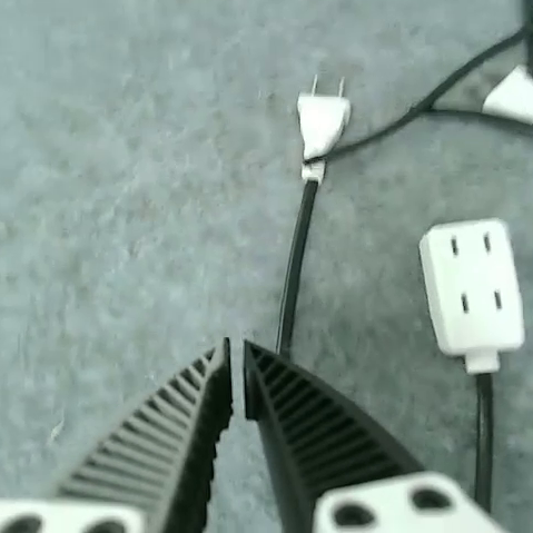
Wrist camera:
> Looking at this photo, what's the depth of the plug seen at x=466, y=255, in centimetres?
18.9
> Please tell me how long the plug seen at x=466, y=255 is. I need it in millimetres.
57
